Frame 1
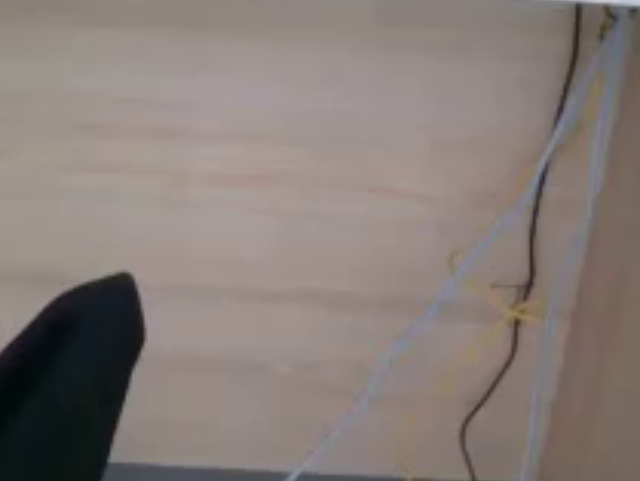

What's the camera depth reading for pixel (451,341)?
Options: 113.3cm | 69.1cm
113.3cm
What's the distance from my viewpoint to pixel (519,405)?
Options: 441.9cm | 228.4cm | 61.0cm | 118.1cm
118.1cm
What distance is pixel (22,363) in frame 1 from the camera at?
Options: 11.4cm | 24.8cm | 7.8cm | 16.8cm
11.4cm
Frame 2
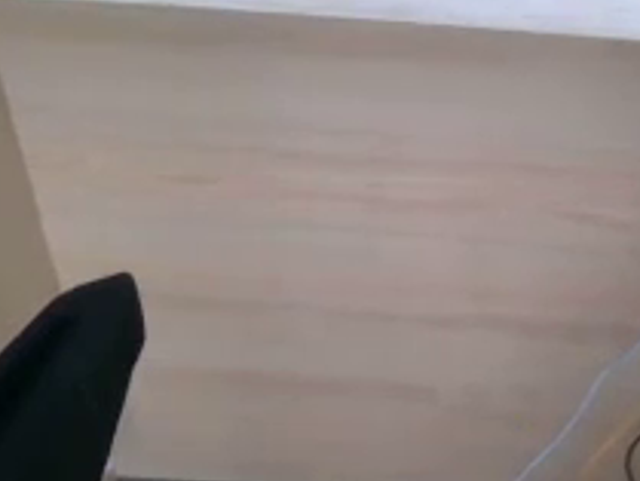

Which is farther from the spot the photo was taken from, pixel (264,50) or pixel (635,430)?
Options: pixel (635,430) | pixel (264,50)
pixel (635,430)
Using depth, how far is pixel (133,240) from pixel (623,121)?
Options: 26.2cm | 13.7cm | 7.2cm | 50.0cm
50.0cm
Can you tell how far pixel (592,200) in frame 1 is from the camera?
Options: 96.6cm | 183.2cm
96.6cm
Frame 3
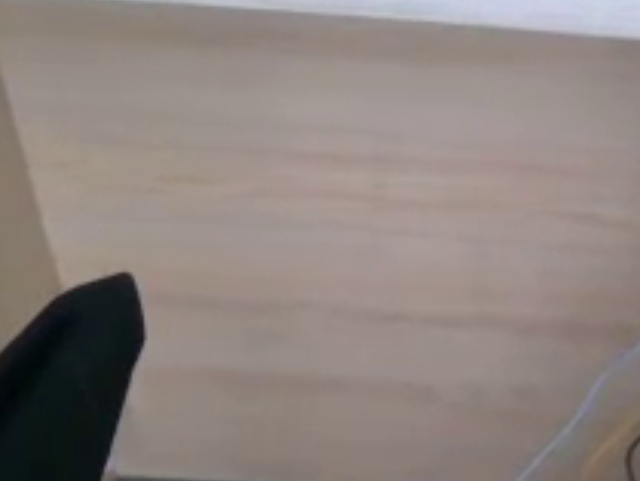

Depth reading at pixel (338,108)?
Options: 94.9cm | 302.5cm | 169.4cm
94.9cm
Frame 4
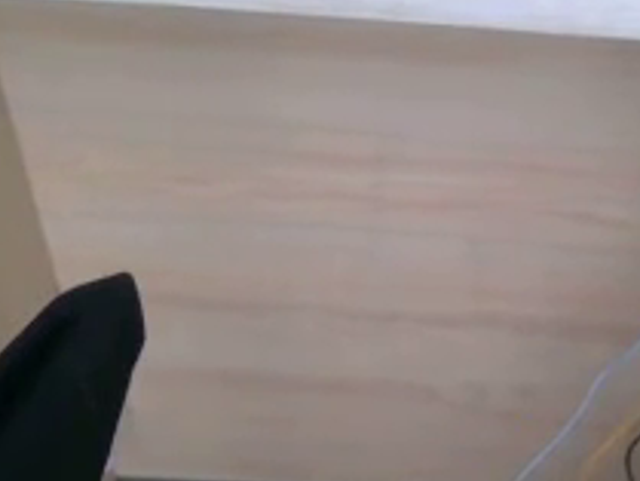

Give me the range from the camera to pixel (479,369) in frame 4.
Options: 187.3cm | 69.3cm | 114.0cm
114.0cm
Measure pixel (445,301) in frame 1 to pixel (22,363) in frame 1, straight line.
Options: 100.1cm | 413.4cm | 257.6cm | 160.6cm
100.1cm
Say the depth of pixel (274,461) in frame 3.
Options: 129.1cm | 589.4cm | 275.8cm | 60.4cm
129.1cm
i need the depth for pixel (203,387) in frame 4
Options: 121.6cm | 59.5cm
121.6cm
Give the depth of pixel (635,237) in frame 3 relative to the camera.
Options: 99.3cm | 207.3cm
99.3cm
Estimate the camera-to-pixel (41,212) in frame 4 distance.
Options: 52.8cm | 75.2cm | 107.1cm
107.1cm
